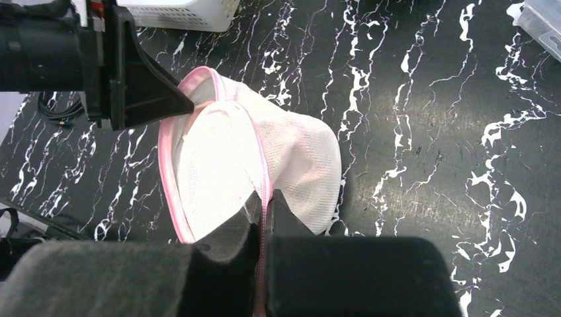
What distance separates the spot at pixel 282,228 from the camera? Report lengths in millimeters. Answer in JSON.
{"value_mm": 90}
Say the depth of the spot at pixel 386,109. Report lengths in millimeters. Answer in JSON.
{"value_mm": 342}
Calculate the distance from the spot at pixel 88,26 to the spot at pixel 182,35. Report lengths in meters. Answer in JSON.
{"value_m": 0.338}
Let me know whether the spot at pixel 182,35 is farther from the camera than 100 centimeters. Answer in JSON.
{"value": false}
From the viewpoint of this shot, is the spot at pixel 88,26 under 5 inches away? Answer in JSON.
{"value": false}
